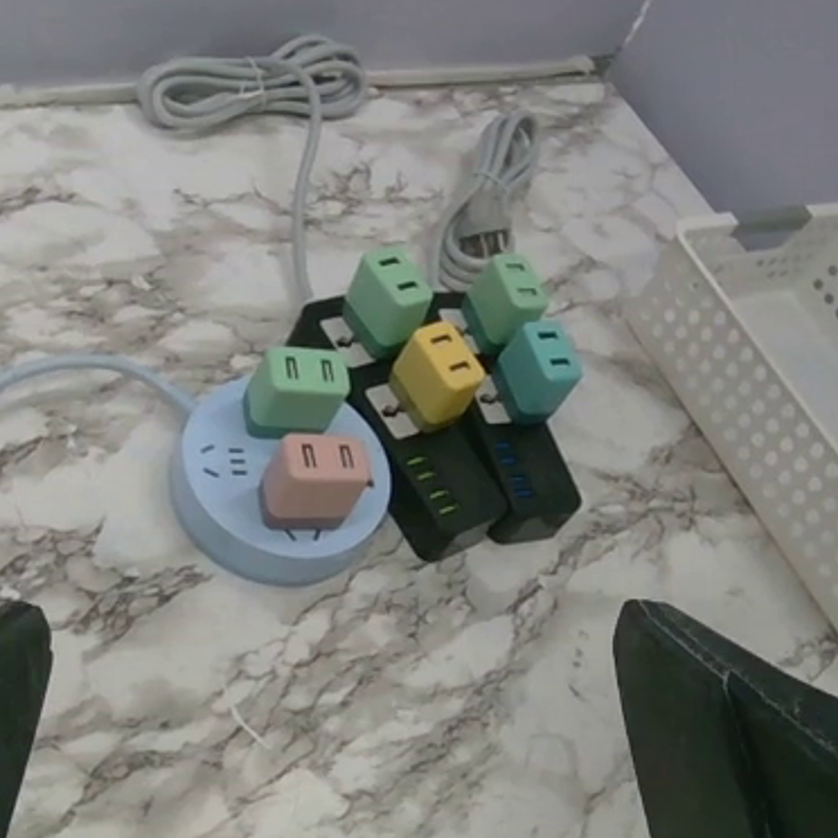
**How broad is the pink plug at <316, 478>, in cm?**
Roughly 4.9 cm.

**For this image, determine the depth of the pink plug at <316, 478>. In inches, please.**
Maybe 17.0 in.

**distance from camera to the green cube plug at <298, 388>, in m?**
About 0.455 m.

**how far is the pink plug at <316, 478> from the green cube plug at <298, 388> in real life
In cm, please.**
5.0 cm

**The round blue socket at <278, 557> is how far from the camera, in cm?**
46.0 cm.

